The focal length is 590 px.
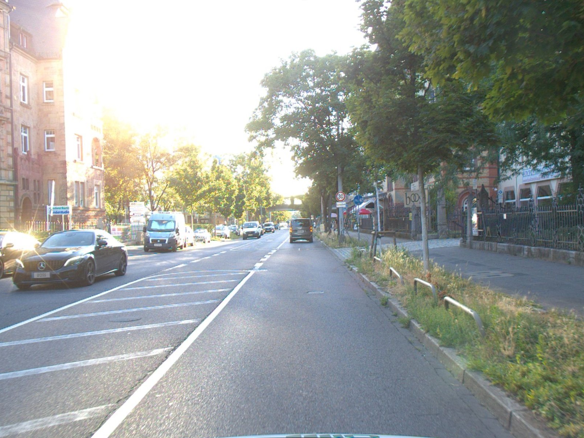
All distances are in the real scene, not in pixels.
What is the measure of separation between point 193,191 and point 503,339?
45.7 meters

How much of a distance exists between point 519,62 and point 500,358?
9.14 ft

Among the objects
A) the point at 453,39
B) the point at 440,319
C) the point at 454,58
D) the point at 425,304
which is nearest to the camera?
the point at 453,39

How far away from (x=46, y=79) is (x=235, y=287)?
36.9m

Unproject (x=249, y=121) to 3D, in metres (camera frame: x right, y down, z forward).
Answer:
(-2.86, -6.19, 39.33)

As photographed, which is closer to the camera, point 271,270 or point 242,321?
point 242,321

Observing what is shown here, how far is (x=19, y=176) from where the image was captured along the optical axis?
4068 cm

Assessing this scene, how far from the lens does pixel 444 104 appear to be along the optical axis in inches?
374

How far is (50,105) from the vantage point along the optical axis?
44513 millimetres

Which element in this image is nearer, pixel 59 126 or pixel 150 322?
pixel 150 322

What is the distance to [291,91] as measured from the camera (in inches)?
1516

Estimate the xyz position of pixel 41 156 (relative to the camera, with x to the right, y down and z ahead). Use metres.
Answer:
(-18.80, -4.48, 44.52)

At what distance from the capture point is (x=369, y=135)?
11571 mm

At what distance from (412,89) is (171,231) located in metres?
30.4

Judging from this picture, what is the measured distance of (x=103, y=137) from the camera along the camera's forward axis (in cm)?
5286

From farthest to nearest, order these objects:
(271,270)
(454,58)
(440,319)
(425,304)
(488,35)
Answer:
1. (271,270)
2. (425,304)
3. (440,319)
4. (454,58)
5. (488,35)

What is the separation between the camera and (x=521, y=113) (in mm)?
6265

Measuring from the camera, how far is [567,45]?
4687 millimetres

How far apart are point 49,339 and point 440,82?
605 centimetres

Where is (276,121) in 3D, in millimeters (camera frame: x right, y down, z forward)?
(-1004, -5826, 36987)

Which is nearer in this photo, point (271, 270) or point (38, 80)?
point (271, 270)

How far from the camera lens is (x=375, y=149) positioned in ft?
39.5

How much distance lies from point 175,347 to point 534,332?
427 centimetres
